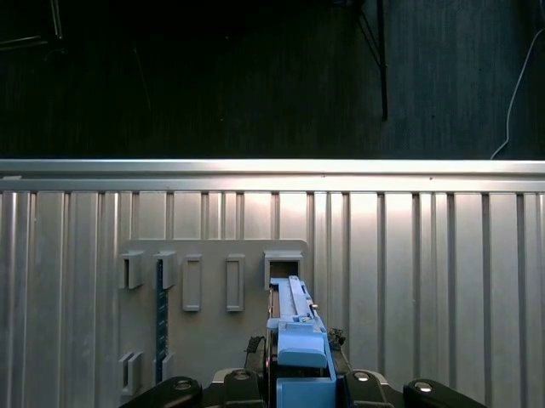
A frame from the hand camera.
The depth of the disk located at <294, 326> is 13.6 cm.
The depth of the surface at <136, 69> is 117.3 cm.
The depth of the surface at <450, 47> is 115.9 cm.
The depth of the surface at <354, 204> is 37.8 cm.
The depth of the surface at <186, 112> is 116.1 cm.
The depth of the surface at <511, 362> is 36.8 cm.
